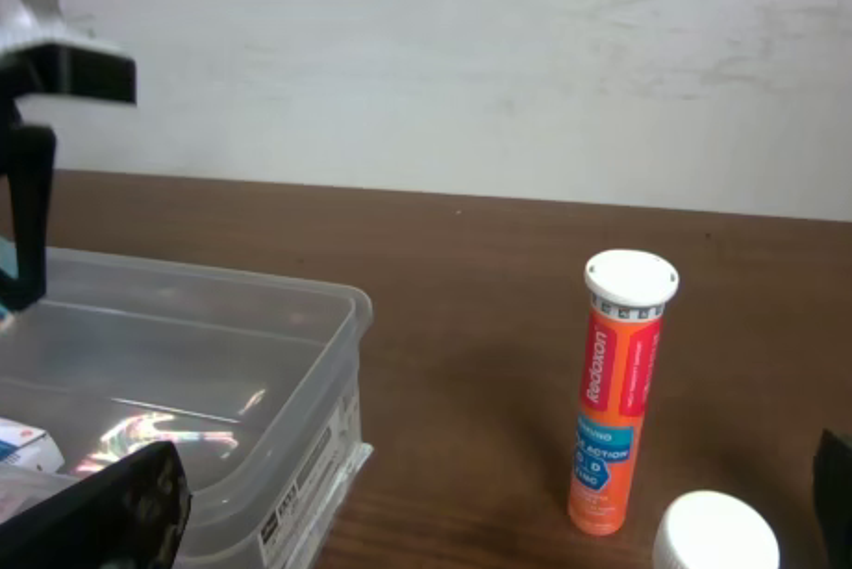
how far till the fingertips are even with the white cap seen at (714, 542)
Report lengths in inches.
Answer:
1.4 inches
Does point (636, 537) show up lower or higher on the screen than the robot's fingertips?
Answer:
lower
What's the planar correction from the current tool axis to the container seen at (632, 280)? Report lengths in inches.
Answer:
right: 2.2 inches, down: 1.1 inches
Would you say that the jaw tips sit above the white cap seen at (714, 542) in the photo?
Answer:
yes
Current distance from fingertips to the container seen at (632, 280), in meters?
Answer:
0.139 meters
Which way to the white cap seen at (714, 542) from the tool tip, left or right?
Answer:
right
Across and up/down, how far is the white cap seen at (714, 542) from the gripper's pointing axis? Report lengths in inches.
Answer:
right: 2.4 inches, down: 2.3 inches
